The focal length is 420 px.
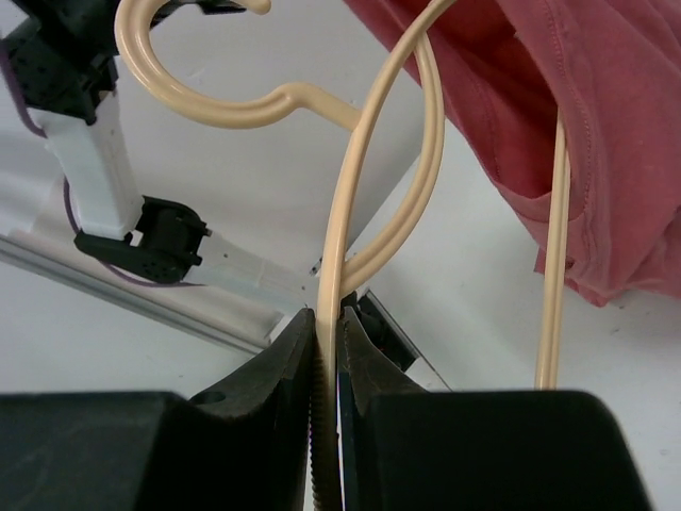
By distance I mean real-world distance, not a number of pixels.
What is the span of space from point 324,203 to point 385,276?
245mm

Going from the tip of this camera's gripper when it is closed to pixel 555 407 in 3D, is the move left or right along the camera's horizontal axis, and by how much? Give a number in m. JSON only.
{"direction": "right", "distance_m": 0.023}

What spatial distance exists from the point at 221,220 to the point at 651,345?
29.45 inches

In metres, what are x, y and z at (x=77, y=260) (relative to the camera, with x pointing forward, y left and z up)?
(0.769, 0.490, -0.003)

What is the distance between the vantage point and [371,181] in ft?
3.090

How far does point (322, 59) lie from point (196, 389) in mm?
836

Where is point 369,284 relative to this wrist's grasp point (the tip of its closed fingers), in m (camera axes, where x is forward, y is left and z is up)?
(0.662, -0.057, -0.031)

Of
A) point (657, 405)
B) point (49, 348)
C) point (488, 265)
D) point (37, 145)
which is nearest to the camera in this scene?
point (657, 405)

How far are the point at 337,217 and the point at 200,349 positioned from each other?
3.151 feet

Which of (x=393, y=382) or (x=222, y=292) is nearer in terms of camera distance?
(x=393, y=382)

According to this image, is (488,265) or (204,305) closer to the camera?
(488,265)

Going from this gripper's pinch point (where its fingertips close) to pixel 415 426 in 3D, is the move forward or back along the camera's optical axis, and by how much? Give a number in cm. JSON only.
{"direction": "back", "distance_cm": 11.7}

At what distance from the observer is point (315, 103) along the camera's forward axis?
148 millimetres

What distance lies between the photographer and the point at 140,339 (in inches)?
37.24

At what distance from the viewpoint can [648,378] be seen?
15.68 inches

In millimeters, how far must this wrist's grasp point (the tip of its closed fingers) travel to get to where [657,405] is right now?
395

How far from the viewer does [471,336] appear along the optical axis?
0.576 metres

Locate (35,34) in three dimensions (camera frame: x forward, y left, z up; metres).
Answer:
(0.298, 0.220, 0.160)

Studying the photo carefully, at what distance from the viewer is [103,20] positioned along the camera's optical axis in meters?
0.294

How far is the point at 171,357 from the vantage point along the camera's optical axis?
3.264 ft

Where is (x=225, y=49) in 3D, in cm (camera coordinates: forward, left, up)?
(73.2, 20.6, 36.7)

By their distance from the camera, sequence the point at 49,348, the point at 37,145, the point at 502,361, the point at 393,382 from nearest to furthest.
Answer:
the point at 393,382 < the point at 502,361 < the point at 37,145 < the point at 49,348

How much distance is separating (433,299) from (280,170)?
418 mm

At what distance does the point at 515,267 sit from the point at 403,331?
206mm

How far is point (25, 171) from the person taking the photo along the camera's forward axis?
73.9 centimetres

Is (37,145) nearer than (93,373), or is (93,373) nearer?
(37,145)

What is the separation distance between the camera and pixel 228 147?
813 mm
